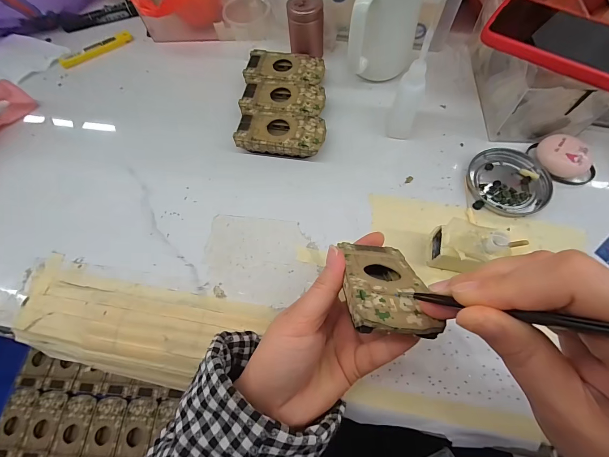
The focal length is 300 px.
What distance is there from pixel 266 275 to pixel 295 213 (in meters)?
0.072

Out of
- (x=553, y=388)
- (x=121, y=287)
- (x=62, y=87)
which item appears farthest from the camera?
(x=62, y=87)

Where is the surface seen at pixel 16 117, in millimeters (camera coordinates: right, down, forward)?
(-373, -144, 386)

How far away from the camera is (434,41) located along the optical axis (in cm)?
39.8

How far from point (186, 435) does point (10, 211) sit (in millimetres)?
408

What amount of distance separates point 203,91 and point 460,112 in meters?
0.343

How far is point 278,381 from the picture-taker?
187mm

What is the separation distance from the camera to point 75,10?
472 millimetres

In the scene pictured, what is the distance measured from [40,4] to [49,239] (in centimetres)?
33.9

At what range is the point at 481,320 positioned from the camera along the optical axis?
0.115m

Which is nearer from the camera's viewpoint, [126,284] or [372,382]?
[372,382]

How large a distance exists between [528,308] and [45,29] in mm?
674

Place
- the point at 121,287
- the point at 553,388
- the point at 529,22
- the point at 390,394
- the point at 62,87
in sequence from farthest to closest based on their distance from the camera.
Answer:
the point at 62,87, the point at 529,22, the point at 121,287, the point at 390,394, the point at 553,388

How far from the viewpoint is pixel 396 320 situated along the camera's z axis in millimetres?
155

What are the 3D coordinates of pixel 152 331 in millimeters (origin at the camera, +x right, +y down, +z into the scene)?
(-131, 89, 259)

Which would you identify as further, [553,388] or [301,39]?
[301,39]

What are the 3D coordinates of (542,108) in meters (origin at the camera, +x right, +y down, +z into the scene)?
(0.242, -0.122, 0.304)

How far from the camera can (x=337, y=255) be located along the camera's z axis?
0.656 feet

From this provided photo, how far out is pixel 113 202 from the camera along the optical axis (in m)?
0.507

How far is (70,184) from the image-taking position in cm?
44.9

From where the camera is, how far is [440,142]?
34.2cm

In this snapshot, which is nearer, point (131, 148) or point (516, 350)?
point (516, 350)

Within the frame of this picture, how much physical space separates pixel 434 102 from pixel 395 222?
179 mm
